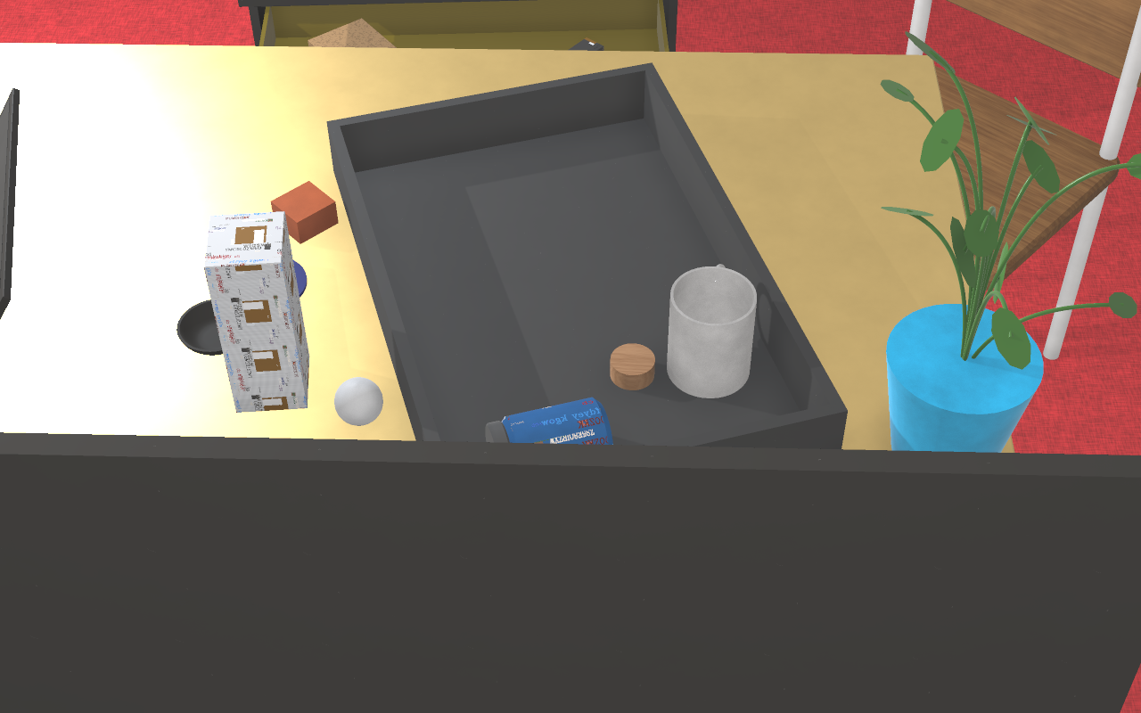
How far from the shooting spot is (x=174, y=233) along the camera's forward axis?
189.7 centimetres

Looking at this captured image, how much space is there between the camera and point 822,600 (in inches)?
48.70

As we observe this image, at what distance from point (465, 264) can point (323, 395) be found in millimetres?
243

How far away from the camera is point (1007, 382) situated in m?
1.539

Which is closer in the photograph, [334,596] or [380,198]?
[334,596]

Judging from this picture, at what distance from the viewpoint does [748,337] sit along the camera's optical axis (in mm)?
1667

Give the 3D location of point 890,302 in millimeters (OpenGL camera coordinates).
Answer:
(351, 59, -1808)

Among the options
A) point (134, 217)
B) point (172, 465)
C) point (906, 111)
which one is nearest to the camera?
point (172, 465)

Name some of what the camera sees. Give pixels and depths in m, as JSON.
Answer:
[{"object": "cylinder", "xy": [632, 366], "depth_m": 1.706}, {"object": "block", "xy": [307, 211], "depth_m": 1.873}]

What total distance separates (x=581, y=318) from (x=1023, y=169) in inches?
44.70

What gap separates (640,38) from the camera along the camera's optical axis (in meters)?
3.246

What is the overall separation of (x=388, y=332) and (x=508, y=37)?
64.84 inches

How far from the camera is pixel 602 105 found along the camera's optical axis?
2005mm

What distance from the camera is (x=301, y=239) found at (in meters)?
1.880

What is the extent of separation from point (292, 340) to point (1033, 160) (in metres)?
0.724

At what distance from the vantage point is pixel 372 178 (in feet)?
6.429

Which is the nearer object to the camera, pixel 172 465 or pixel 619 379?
pixel 172 465

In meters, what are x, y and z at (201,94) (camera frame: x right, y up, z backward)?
(-0.468, 0.333, -2.085)
